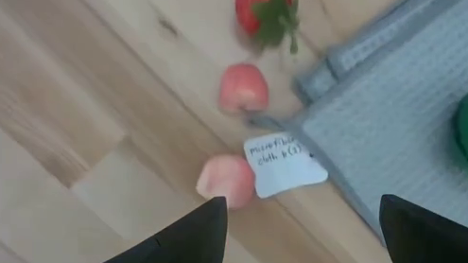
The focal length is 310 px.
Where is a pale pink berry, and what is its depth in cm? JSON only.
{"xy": [227, 179], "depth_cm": 18.2}
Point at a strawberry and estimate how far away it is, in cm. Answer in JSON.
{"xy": [267, 1], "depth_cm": 16.1}
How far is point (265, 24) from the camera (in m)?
0.169
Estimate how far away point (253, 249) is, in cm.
19.0
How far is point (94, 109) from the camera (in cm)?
17.0
